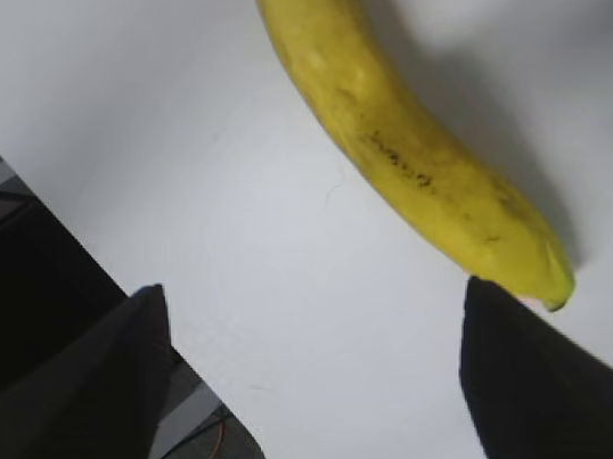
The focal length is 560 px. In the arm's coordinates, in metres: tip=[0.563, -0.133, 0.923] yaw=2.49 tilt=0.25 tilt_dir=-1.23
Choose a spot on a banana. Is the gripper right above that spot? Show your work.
Banana: at (408, 152)
Going straight down, the gripper lands at: (371, 178)
Gap right in the picture ≈ 0.017 m
Gap up in the picture ≈ 0.023 m
Picture right, in the arm's axes = (cos(yaw), sin(yaw)) = (cos(2.49), sin(2.49)) = (-0.795, 0.606)
Picture up, in the arm's axes = (-sin(yaw), cos(yaw)) = (-0.606, -0.795)
Move = gap right * picture right + gap up * picture up = 0.017 * (-0.795, 0.606) + 0.023 * (-0.606, -0.795) = (-0.027, -0.008) m
New position = tip + move = (0.563, -0.133) + (-0.027, -0.008) = (0.536, -0.141) m
Distance to move = sqrt((-0.027)^2 + (-0.008)^2) = 0.028 m
Lined up (within 0.02 m)? 0.028 >= 0.02, so no
